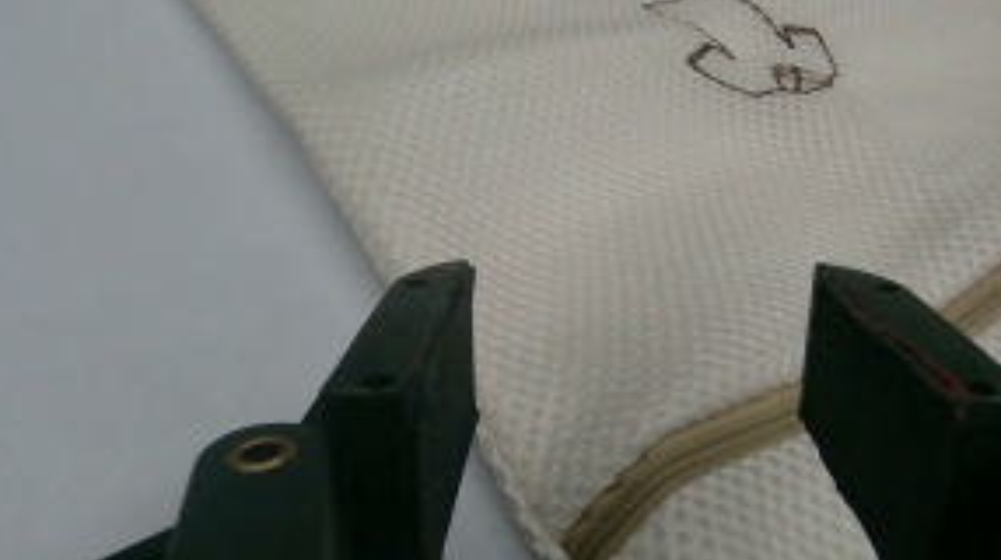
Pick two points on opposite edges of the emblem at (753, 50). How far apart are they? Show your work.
Real span ≈ 6.6 cm
Endpoints: (657, 4), (828, 86)
Span in pixels = √((828 − 657)² + (86 − 4)²) = 190 px
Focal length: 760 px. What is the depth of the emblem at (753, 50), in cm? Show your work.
Distance from the camera = focal length × real span / span in pixels = 760 × 6.6 / 190 = 26.4 cm
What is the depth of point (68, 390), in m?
0.146
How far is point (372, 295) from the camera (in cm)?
17.1
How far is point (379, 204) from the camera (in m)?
0.186
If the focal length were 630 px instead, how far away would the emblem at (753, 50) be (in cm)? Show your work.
Distance from the camera = focal length × real span / span in pixels = 630 × 6.6 / 190 = 21.9 cm
